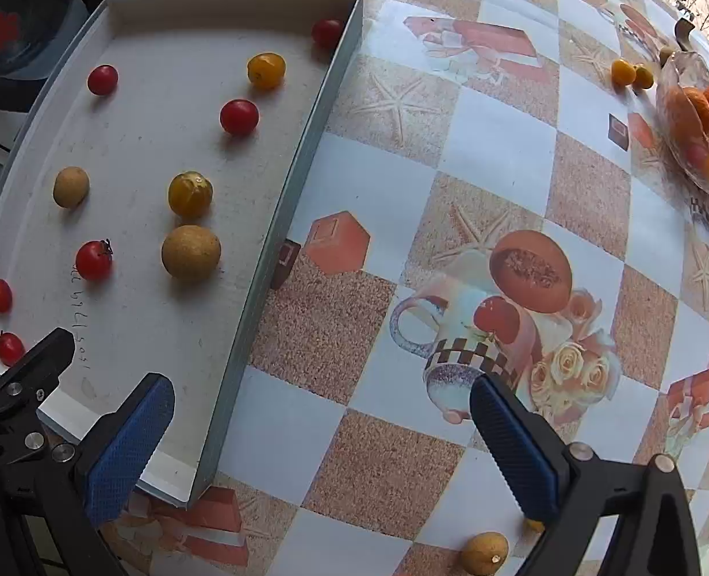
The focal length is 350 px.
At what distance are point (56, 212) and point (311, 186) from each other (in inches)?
6.87

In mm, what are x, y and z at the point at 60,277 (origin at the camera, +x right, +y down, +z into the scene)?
(-181, -5, 163)

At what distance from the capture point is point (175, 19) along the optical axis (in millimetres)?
182

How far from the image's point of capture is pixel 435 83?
180mm

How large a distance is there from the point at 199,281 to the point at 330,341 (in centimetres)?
7.2

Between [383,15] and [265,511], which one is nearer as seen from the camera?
[265,511]

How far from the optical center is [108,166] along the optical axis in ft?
0.558

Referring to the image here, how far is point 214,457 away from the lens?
0.150 meters

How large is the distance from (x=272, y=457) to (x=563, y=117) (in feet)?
0.862

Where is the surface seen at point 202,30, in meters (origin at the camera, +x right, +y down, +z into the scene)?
(-0.102, -0.180, 0.181)

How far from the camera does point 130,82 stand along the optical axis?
6.96 inches

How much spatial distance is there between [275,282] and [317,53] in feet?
0.461

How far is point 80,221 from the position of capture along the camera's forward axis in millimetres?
167

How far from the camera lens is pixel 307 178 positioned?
0.571 ft

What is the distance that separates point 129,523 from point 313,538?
11.7cm

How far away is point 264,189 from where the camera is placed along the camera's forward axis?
170mm

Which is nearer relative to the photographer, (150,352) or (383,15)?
(150,352)

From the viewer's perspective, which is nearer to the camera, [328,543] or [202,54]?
[328,543]

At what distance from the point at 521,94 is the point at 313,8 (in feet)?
0.462

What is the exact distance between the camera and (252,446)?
16.1 centimetres

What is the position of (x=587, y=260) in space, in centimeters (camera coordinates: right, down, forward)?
(13.4, -1.4, 17.0)
